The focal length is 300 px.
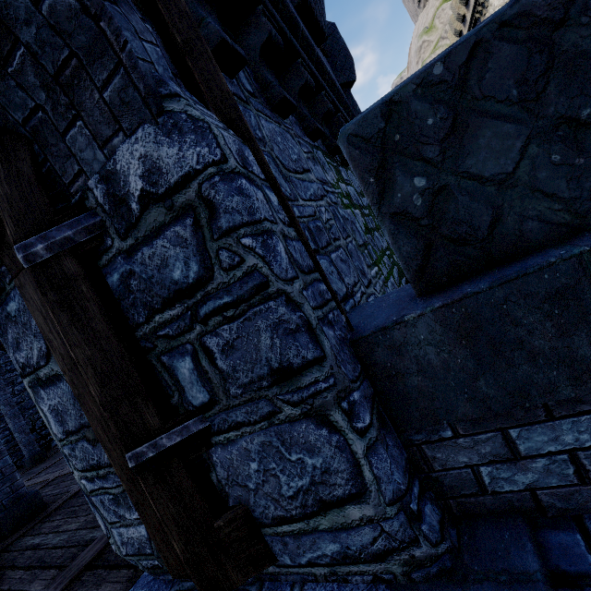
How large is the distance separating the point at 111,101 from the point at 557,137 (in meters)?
1.90

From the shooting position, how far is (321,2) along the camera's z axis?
6113mm

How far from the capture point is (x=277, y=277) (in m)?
1.25

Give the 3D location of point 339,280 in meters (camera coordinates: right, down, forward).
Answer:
(0.36, -0.13, 2.45)

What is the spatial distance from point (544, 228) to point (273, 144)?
6.69 feet

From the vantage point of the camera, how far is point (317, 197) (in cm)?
299

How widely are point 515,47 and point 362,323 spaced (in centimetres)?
136

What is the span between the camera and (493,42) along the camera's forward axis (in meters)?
1.23

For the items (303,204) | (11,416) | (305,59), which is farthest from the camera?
(11,416)

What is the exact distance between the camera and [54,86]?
4.42ft

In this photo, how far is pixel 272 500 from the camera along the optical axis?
1.46 metres

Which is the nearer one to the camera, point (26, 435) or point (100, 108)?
point (100, 108)

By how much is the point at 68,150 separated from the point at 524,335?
223 cm

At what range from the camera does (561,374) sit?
116 cm

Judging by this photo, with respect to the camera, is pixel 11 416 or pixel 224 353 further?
pixel 11 416

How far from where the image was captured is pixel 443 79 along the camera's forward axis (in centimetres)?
132

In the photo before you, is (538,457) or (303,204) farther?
(303,204)

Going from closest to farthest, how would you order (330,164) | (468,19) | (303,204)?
(303,204) → (330,164) → (468,19)

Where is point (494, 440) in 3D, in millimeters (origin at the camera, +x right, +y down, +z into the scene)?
(885, 647, 1314)

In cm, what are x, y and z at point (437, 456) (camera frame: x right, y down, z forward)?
(69, 78, 143)

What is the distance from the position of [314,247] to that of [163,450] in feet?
5.31

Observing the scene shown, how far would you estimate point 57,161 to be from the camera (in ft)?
4.92

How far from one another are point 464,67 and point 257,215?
1.11 m
